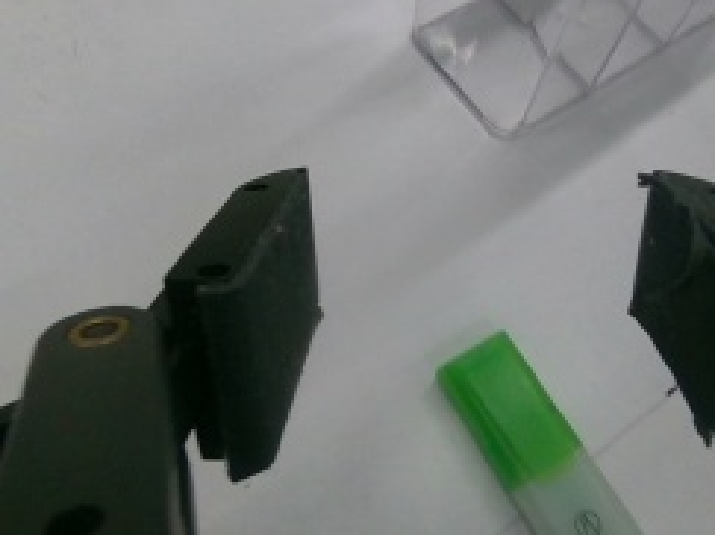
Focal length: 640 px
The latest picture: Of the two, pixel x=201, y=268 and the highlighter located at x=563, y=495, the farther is the highlighter located at x=563, y=495.
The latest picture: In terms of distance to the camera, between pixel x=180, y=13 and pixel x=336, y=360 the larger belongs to pixel x=180, y=13.
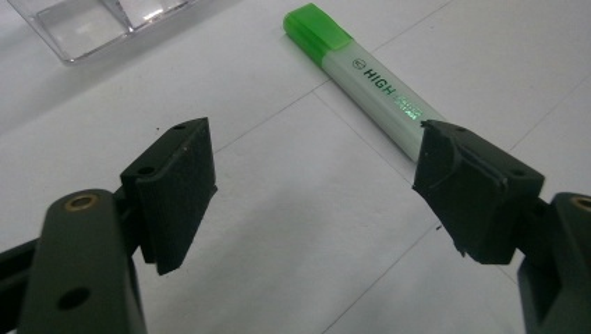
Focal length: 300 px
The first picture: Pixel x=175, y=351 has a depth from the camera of 8.3 centimetres.
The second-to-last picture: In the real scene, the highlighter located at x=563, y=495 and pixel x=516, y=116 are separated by 13.2 centimetres, point to point.
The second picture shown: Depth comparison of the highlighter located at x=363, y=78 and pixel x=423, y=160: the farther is the highlighter located at x=363, y=78.
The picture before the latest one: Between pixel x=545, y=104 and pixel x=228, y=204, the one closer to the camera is pixel x=228, y=204.
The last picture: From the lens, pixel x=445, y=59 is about 17.9 centimetres away.
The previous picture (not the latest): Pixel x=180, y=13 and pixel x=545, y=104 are 13.6 centimetres apart.
